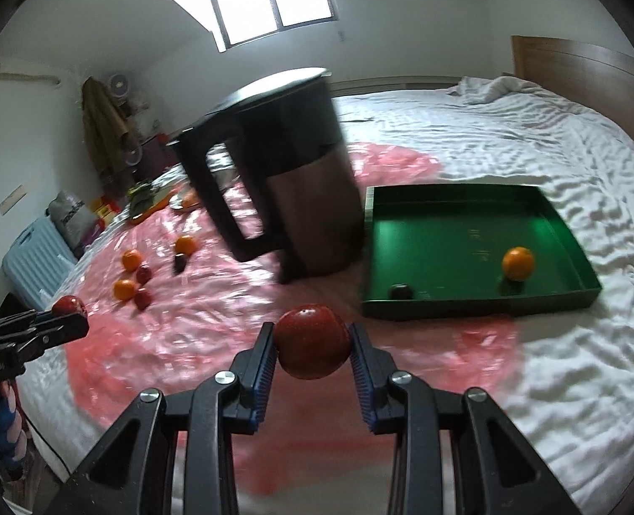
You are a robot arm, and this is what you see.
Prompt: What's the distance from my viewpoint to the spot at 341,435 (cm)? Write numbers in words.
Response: fifteen centimetres

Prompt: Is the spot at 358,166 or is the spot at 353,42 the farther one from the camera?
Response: the spot at 353,42

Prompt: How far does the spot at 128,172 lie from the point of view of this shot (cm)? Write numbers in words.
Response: one hundred sixty-eight centimetres

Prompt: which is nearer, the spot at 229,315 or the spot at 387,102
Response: the spot at 229,315

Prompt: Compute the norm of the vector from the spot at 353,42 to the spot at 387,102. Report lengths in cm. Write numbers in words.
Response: ninety-three centimetres

